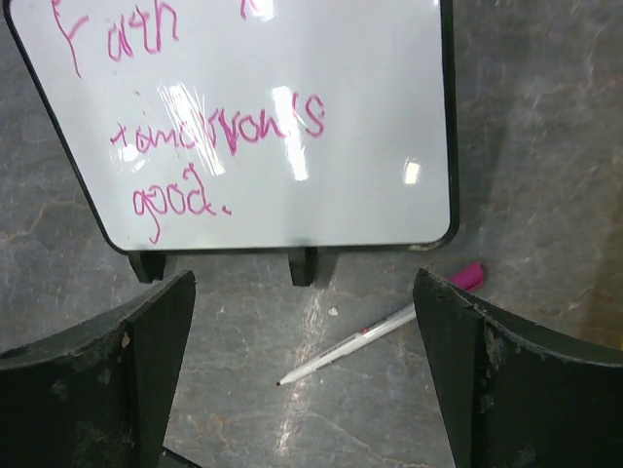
Of the spot at pixel (137, 159) and the spot at pixel (169, 256), nearest the camera position is the spot at pixel (137, 159).
The range from the camera to the spot at pixel (238, 328) is 316 millimetres.
A straight line from the spot at pixel (53, 84) to the spot at pixel (137, 159) would be 82 millimetres long.
From the look of it, the spot at pixel (415, 335) is 268 millimetres from the camera.
Between the spot at pixel (421, 377) and the spot at pixel (425, 149), the object deeper in the scene is the spot at pixel (421, 377).
